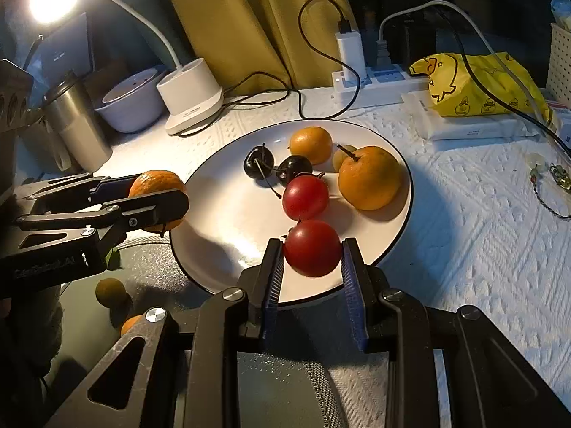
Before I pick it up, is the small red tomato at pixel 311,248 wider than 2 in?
nope
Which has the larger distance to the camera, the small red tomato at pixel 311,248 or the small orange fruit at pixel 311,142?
the small orange fruit
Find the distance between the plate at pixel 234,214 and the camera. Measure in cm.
20.1 cm
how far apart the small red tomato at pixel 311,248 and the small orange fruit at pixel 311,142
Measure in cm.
11.5 cm
